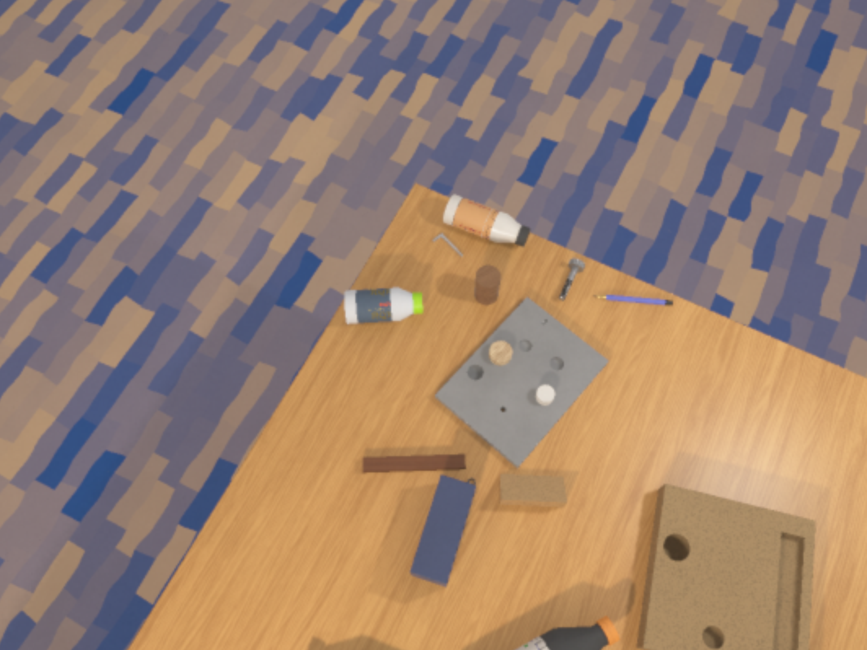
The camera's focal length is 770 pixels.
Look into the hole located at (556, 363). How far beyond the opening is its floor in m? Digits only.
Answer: 0.008
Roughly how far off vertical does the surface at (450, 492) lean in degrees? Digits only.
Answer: 90
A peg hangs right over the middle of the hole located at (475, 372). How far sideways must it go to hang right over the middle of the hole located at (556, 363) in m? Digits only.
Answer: 0.113
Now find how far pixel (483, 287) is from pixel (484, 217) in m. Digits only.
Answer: 0.119
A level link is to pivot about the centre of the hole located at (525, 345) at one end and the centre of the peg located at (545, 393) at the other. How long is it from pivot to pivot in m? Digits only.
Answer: 0.078
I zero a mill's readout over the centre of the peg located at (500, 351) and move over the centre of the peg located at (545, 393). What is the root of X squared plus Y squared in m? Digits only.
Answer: 0.084
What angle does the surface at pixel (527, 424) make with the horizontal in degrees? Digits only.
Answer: 0
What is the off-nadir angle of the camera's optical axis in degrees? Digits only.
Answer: 23
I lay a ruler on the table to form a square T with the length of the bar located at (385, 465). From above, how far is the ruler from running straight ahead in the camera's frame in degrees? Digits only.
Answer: 2
